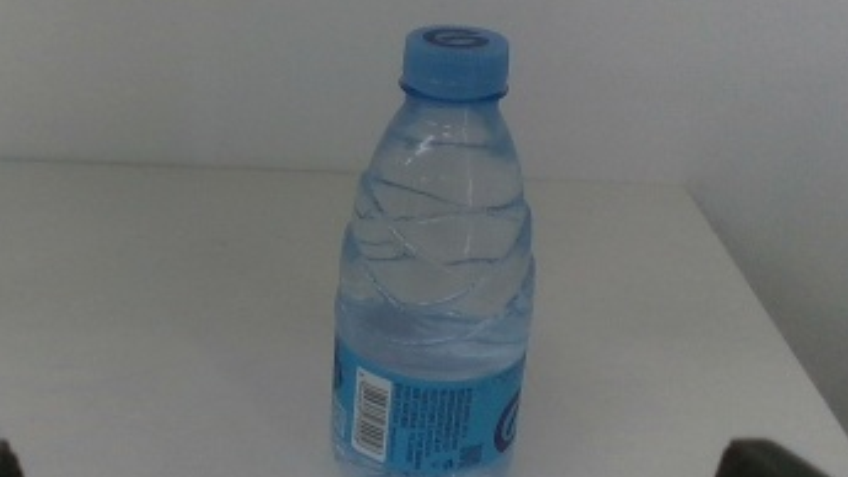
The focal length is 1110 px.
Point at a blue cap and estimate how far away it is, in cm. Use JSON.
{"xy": [453, 55], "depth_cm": 32.5}
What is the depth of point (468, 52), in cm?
32.5
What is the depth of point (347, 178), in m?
0.639
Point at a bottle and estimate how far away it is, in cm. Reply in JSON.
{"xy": [438, 239], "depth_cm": 34.4}
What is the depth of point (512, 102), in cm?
61.7
